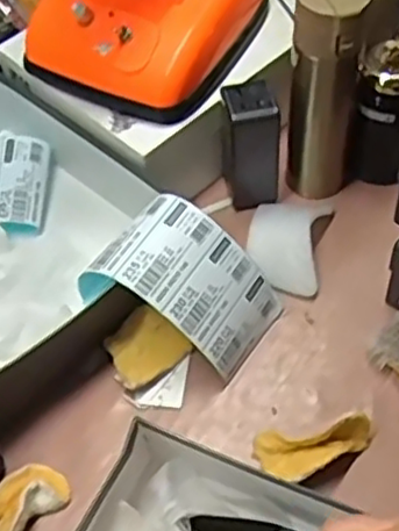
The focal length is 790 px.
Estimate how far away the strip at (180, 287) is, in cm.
71.3
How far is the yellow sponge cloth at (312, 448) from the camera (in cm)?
66.0
